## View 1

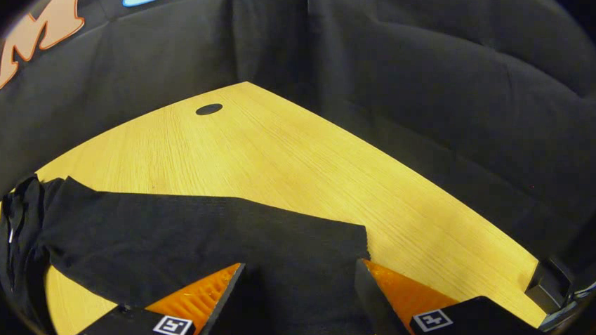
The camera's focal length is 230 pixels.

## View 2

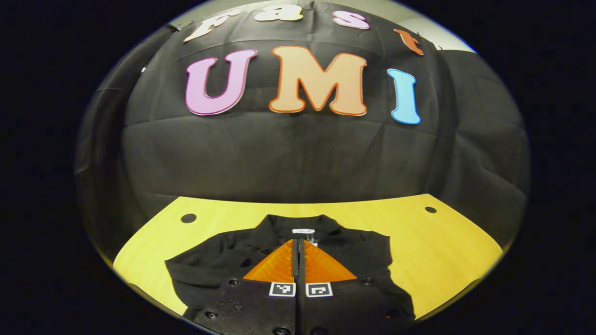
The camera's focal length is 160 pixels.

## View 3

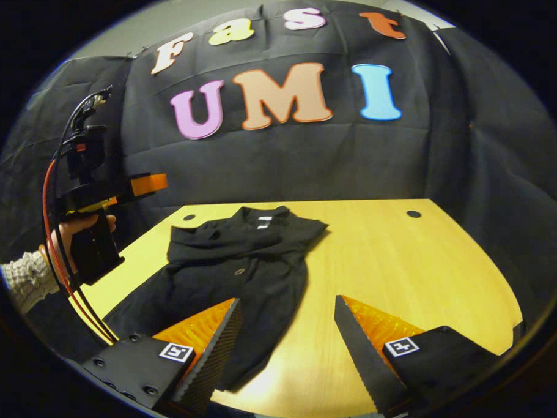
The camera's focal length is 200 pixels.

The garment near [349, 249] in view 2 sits 26 cm from the camera.
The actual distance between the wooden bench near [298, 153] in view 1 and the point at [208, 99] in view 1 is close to 33 cm.
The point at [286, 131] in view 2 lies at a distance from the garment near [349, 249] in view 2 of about 40 cm.
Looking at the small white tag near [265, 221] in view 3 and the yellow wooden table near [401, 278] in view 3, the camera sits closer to the yellow wooden table.
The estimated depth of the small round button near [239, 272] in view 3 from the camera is 38 cm.
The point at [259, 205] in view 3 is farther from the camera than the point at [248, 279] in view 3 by 46 cm.
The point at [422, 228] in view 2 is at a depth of 31 cm.
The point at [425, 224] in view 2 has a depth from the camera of 33 cm.
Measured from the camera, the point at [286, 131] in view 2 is 46 cm away.
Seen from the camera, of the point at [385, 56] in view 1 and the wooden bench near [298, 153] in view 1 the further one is the point at [385, 56] in view 1.
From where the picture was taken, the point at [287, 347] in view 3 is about 21 cm away.
